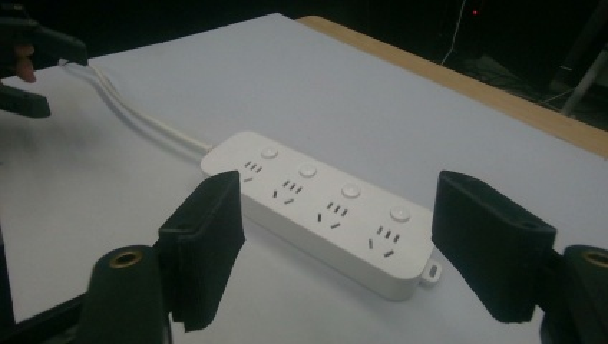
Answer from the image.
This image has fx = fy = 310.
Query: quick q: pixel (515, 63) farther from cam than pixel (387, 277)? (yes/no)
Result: yes
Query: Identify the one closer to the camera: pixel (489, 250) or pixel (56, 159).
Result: pixel (489, 250)
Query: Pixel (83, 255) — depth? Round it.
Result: 24 centimeters
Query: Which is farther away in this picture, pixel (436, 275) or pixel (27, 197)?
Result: pixel (27, 197)
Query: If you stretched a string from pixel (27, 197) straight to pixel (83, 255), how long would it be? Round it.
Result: 10 centimeters
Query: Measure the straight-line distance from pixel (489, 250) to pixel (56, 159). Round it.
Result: 39 centimeters
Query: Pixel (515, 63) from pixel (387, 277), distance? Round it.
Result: 215 centimeters
